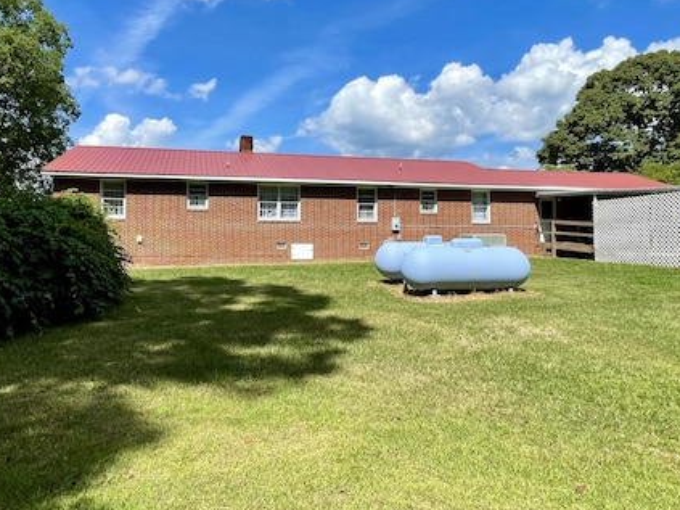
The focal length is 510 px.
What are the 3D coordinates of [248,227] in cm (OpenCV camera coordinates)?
(-329, -100, 1788)

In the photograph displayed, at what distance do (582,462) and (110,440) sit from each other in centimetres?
305

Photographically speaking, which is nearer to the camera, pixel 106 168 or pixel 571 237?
pixel 106 168

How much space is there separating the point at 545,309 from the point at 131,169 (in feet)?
44.7

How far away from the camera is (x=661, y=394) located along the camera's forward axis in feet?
14.8

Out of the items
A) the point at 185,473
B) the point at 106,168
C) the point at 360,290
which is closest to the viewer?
the point at 185,473

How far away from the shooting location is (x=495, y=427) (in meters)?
3.80

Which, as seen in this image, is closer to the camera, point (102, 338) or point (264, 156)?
point (102, 338)

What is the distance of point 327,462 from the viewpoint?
10.4ft

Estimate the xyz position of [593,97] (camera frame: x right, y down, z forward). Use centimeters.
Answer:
(1870, -1173, 3803)

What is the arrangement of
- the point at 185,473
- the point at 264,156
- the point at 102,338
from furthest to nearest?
1. the point at 264,156
2. the point at 102,338
3. the point at 185,473

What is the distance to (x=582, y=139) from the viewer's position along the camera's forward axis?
38315 mm

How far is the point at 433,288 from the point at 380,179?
10.1m

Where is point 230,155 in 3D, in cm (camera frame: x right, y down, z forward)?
(-445, -405, 2012)

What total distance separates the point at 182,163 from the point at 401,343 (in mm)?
14138

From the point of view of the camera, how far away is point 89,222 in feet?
29.5

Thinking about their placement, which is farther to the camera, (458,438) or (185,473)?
(458,438)

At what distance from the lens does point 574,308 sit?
8.71 m

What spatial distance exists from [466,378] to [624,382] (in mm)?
1396

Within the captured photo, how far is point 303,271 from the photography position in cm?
1484

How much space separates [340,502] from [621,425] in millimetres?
2329

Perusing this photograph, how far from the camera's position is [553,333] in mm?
6830

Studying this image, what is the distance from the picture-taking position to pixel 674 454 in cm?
340
